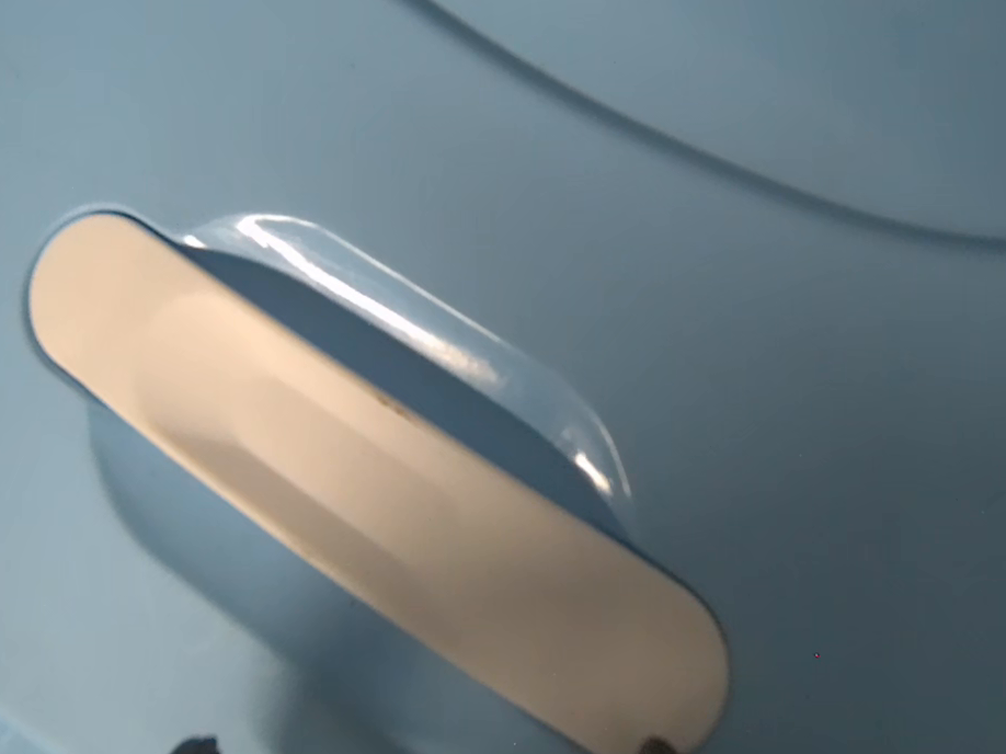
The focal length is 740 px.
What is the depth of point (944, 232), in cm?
9.4
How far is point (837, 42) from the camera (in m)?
0.099
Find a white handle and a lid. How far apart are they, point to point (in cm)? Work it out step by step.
White handle: at (523, 593), depth ≈ 9.8 cm
Lid: at (881, 164), depth ≈ 9.6 cm
Gap in the image plane ≈ 7.1 cm
Depth gap = 9.8 - 9.6 = 0.2 cm
Distance = sqrt(gap in the image plane^2 + depth gap^2) = sqrt(7.1^2 + 0.2^2) = 7.1 cm
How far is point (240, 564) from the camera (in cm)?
10.6
